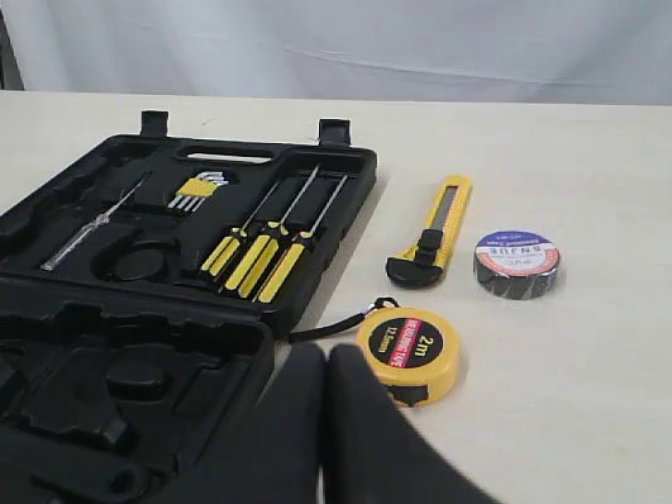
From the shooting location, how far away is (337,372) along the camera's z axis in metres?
0.10

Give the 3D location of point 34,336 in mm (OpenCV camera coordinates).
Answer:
(-189, 53, 388)

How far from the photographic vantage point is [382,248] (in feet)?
1.47

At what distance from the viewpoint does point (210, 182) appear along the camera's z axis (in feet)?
1.70

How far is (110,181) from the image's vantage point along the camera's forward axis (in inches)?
21.14

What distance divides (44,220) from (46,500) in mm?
282

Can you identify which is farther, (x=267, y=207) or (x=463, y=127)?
(x=463, y=127)

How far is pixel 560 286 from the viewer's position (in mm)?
398

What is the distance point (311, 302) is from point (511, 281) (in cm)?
12.6

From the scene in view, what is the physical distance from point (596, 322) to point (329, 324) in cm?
15.5

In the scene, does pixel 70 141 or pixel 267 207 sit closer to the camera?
pixel 267 207

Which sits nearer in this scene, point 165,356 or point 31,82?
point 165,356

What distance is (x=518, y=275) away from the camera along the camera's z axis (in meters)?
0.39

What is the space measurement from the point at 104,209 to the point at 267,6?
2.029 feet

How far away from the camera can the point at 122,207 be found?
0.50 m

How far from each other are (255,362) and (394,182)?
24.0cm

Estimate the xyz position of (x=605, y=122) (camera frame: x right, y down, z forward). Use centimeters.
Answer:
(24.6, -11.9, 58.2)

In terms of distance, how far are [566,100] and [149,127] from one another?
26.68 inches

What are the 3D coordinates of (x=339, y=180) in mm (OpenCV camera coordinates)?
(3, -58, 507)

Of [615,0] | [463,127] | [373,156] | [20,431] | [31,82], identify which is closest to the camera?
[20,431]

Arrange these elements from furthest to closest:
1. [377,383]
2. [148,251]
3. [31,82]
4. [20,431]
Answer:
[31,82]
[148,251]
[20,431]
[377,383]

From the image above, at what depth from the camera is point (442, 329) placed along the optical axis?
13.99 inches

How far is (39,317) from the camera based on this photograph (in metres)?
0.38
